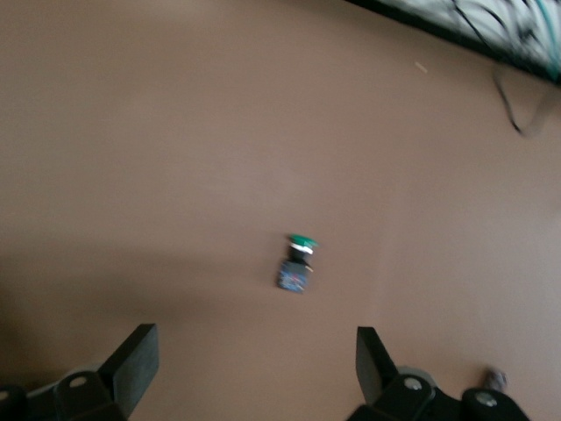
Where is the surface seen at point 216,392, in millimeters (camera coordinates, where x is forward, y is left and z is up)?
(486, 96, -260)

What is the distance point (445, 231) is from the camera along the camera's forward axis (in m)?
0.57

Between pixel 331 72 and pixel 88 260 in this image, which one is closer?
pixel 88 260

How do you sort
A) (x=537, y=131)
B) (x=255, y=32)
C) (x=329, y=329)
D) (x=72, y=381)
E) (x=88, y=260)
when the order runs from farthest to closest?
(x=537, y=131)
(x=329, y=329)
(x=255, y=32)
(x=88, y=260)
(x=72, y=381)

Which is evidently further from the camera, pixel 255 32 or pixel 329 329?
pixel 329 329

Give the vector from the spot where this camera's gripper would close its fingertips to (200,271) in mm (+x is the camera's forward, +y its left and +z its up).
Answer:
(313, 105, -24)

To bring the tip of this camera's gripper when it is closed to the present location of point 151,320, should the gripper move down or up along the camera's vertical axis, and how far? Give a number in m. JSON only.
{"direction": "down", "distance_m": 0.089}

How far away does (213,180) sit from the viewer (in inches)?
18.82

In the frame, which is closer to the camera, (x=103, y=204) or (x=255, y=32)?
(x=103, y=204)

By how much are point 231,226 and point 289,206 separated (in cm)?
9.0

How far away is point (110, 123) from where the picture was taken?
442 mm

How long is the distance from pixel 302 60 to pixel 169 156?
242 millimetres

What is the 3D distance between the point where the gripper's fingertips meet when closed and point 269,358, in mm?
374

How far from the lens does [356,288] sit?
533mm

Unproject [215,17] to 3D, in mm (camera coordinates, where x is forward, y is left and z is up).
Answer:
(473, 95, 273)

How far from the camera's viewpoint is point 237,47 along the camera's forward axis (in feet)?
1.58

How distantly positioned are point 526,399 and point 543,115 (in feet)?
1.71

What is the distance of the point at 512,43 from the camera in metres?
0.58

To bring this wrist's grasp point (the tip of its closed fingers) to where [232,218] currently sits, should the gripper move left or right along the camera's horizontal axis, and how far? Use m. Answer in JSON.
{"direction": "left", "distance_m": 0.061}

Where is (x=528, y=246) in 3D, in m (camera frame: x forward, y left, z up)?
(0.611, -0.446, -0.064)

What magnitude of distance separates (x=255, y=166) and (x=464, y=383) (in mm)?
518

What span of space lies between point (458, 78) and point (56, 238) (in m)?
0.66

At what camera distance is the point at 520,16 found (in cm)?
56.4

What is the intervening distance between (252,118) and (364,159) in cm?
18.3

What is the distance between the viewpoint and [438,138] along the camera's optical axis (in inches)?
22.13

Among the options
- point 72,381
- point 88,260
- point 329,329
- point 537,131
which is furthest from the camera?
point 537,131

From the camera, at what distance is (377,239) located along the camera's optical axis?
53.9 cm
